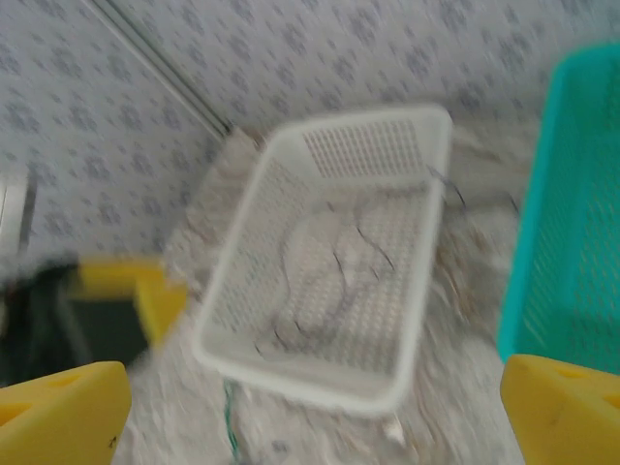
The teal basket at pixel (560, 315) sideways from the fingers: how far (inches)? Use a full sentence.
To line the gripper up with the teal basket at pixel (560, 315), it needs to move 10 inches to the right.
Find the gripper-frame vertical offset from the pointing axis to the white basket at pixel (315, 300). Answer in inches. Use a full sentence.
The gripper's vertical error to the white basket at pixel (315, 300), expressed in its own frame, is 9 inches down.
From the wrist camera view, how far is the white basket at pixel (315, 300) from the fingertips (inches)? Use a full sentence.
The Euclidean distance from the gripper fingertips to the white basket at pixel (315, 300) is 16 inches.
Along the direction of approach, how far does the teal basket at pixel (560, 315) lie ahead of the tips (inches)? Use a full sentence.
The forward offset of the teal basket at pixel (560, 315) from the gripper's fingertips along the gripper's pointing direction is 9 inches.
